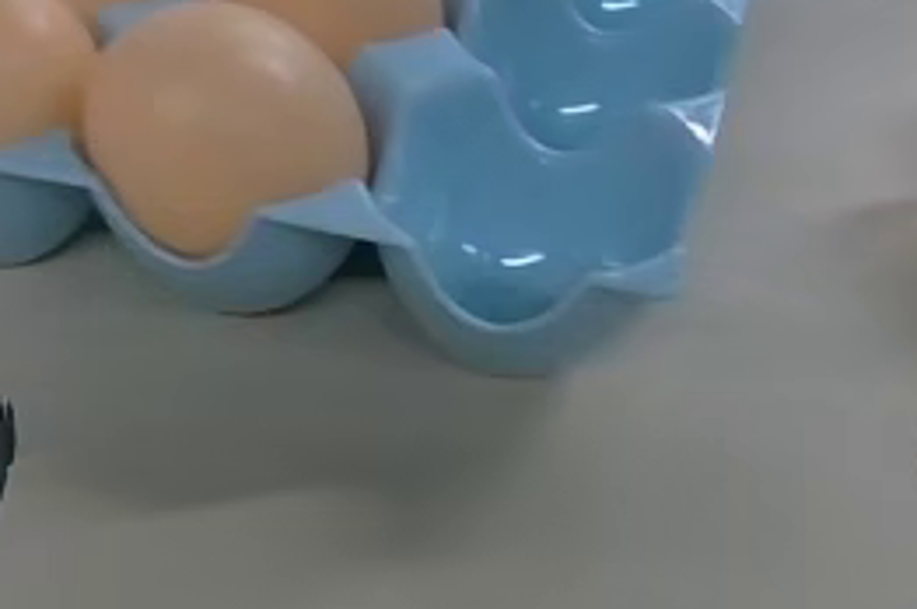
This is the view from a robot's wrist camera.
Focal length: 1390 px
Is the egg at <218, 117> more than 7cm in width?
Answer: No
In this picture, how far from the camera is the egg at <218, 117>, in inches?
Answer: Looks like 7.7in.
